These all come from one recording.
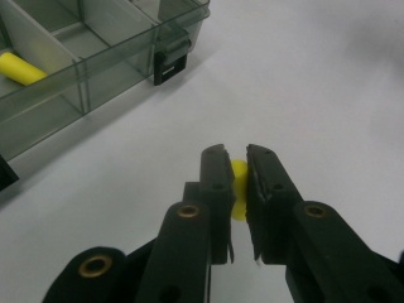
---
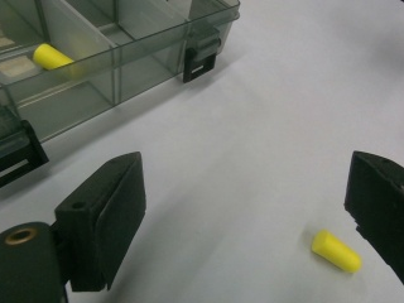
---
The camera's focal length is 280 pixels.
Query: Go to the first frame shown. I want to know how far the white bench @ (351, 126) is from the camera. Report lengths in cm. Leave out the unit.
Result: 21.7
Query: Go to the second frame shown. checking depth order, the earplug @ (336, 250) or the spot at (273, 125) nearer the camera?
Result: earplug @ (336, 250)
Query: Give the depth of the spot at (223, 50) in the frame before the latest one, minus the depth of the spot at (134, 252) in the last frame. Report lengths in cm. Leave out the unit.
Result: 9.8
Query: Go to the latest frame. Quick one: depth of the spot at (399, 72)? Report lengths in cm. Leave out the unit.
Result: 27.2
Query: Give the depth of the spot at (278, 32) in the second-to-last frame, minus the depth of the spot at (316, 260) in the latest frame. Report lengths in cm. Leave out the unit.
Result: 11.7
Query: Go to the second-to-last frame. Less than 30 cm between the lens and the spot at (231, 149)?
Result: Yes
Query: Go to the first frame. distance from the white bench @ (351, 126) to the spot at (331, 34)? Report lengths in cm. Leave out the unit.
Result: 12.0
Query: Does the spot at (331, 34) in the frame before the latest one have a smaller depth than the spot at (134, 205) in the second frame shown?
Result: No
